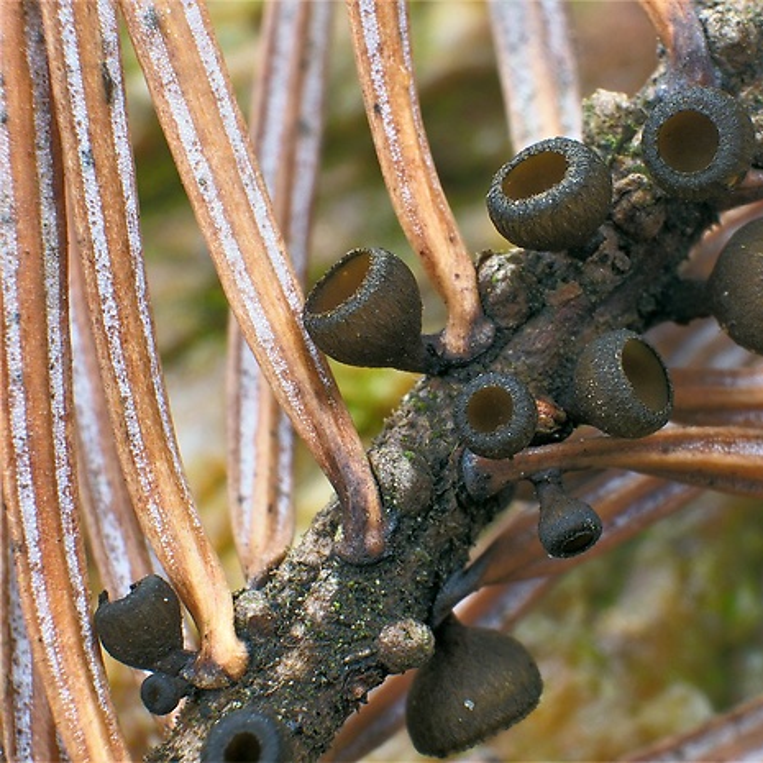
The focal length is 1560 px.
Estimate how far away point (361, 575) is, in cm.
4.3
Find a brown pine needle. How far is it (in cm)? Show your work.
Location: (100, 461)
Endpoints: (71, 248), (123, 596)
Size in the image = sqrt((123 - 71)**2 + (596 - 248)**2) = 352 px
Real size ~ 1.1 cm
Depth = focal length * real size / size in the image = 1560 * 1.1 / 352 = 4.9 cm
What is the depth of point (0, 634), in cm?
4.5
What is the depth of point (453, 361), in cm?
4.5
